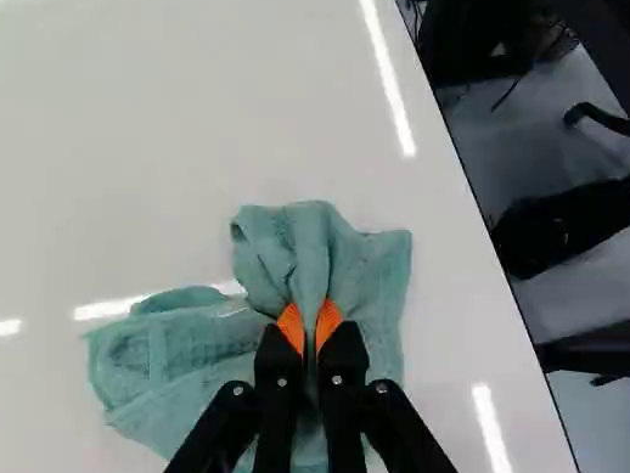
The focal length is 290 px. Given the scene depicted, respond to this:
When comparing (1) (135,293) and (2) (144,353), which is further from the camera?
(1) (135,293)

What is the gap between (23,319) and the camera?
199 mm

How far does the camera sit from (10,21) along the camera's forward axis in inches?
11.86

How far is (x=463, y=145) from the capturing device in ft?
3.924

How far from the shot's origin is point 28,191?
0.235 m

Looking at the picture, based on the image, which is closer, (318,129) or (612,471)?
(318,129)

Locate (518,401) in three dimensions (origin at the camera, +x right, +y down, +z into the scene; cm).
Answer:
(13.9, 11.3, 18.9)

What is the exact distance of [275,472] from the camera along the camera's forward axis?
0.085 m

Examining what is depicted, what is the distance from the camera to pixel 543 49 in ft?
4.201

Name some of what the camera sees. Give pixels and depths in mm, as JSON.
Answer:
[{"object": "bench", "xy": [139, 122], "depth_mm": 259}, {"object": "green towel", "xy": [181, 358], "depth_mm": 180}]

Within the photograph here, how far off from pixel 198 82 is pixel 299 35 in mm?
106

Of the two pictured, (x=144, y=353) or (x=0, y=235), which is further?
(x=0, y=235)

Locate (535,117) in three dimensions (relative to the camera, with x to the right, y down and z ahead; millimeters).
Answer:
(903, -483, 1247)

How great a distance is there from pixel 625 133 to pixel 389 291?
1494 millimetres

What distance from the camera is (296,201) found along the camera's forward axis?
23.6 cm

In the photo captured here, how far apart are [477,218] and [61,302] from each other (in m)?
0.325

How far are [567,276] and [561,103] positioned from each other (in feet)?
2.436

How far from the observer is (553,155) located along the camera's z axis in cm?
119.1
